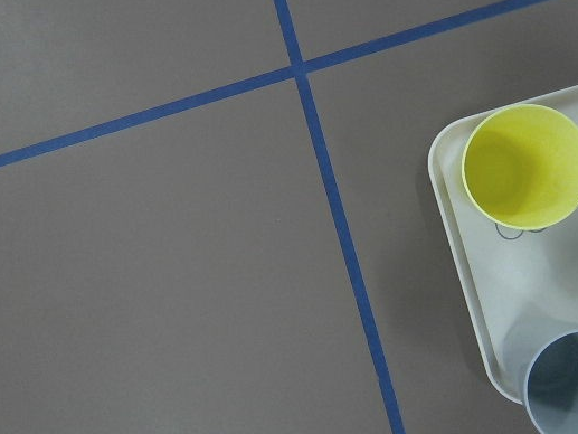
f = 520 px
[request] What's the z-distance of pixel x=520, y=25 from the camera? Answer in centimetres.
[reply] 39.8 cm
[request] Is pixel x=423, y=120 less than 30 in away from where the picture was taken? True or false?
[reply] true
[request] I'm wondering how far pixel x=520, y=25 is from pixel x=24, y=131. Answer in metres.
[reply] 0.414 m
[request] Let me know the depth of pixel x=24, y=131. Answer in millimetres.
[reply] 442 mm
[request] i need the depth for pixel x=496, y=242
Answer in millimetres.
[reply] 401 mm
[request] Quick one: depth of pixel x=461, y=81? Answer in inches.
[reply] 15.9 in
